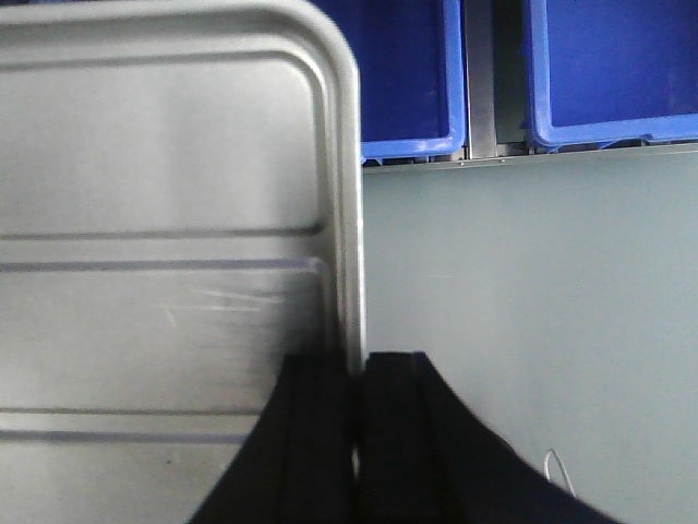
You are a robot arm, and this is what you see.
**Question:** Which is closer to the camera if you compare the point at (x=288, y=25) and the point at (x=443, y=406)?
**Answer:** point at (x=443, y=406)

**Question:** What depth does the camera see the tray @ (x=164, y=219) at in m? A rough figure will do. Not visible? Then just say 'missing'.
**Answer:** 0.12

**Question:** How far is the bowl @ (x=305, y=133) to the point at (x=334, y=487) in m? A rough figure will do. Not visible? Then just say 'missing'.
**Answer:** missing

